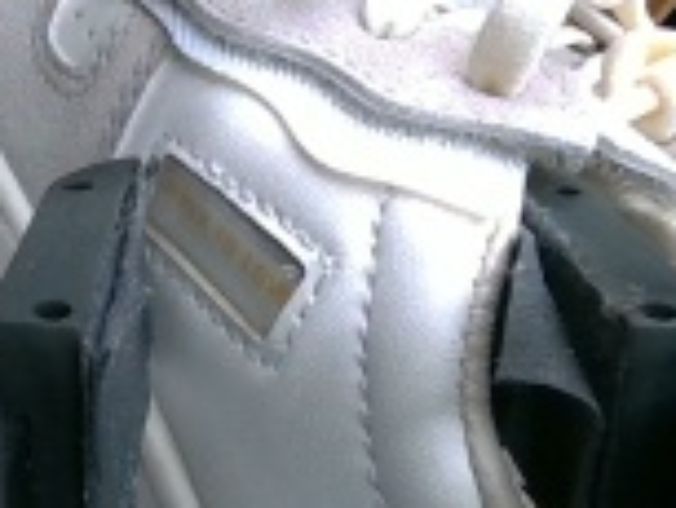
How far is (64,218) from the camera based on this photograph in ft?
0.29

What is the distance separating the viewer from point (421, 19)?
0.377ft

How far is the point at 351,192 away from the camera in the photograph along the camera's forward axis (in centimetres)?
9.5

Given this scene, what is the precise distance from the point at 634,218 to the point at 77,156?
0.215 ft

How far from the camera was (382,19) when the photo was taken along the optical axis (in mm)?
111

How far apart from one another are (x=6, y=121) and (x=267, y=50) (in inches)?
1.54

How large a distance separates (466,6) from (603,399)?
7.0cm

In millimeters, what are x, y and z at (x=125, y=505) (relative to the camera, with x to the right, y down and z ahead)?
(-20, 23, 89)

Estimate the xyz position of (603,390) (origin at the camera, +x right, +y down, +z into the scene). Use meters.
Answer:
(0.021, 0.011, 0.081)

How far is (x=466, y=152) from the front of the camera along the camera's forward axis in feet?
0.32

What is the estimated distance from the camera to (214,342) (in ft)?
0.31

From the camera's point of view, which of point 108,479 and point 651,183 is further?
point 651,183

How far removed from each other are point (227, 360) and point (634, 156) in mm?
51

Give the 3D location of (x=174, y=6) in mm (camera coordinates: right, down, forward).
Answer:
(-20, -30, 113)

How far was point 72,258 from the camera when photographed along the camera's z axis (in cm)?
8.1

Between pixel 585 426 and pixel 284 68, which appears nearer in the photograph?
pixel 585 426

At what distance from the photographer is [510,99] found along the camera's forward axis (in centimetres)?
10.2

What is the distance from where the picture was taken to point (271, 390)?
0.09 meters

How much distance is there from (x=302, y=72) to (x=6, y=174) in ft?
0.14

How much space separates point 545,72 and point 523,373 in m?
0.04
